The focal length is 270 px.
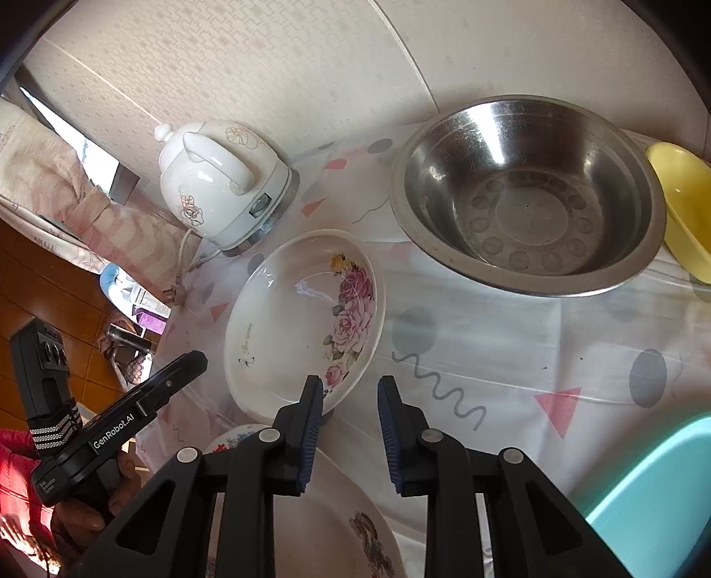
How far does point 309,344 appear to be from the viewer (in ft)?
0.68

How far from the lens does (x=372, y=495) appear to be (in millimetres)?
136

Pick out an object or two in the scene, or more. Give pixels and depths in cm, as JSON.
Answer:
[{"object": "rose-printed white ceramic plate", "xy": [307, 320], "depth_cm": 21.8}]

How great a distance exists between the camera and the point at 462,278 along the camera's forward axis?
6.43 inches

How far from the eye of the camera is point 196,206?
257mm

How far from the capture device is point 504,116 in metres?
0.14

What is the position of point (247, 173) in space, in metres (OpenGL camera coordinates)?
(-0.097, 0.130, -0.223)

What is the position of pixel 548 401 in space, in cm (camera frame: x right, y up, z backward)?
(10.2, -4.7, -10.8)

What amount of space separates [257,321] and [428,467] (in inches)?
8.33

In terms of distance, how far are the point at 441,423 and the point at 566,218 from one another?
15.7cm

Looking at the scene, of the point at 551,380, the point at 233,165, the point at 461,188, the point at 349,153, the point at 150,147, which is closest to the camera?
the point at 551,380

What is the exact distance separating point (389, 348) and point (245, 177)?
0.663 feet

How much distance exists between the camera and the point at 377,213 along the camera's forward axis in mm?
226

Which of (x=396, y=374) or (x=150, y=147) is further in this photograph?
(x=150, y=147)

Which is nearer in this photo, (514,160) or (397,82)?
(514,160)

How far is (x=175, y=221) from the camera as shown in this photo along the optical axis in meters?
0.61

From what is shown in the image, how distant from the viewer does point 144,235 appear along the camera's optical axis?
0.44 meters

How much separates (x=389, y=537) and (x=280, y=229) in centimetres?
29.9
